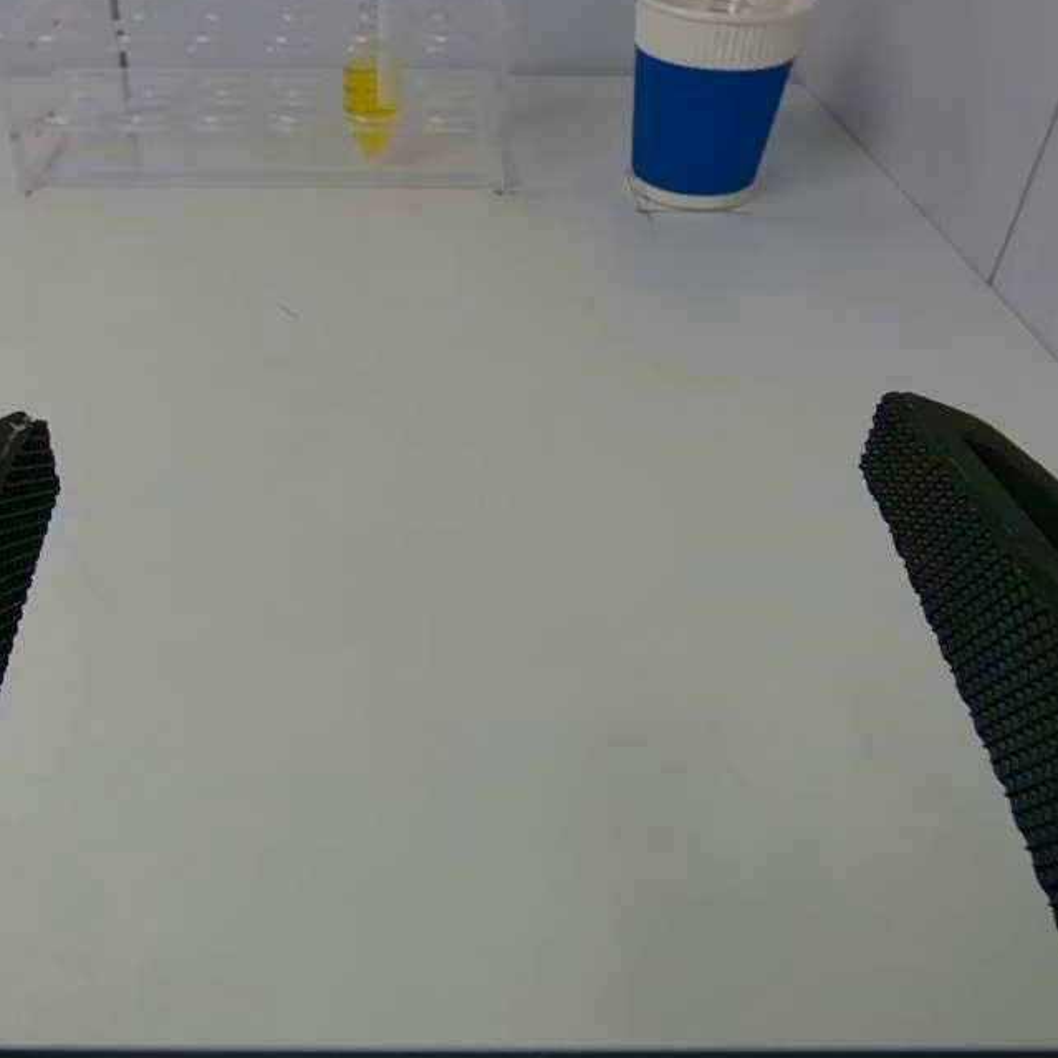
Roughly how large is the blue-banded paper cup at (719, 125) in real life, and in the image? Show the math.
Physical size ≈ 8.7 cm
Edges: (716, 208), (725, 16)
Apparent size = √((725 - 716)² + (208 - 16)²) = 192 px
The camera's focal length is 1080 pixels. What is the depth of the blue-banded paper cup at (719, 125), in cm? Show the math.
Distance from the camera = focal length · physical size / apparent size = 1080 · 8.7 / 192 = 48.9 cm
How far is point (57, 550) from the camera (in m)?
0.322
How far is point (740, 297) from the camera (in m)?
0.443
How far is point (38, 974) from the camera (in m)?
0.221
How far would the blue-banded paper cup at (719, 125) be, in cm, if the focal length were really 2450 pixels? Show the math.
Distance from the camera = focal length · physical size / apparent size = 2450 · 8.7 / 192 = 111.0 cm
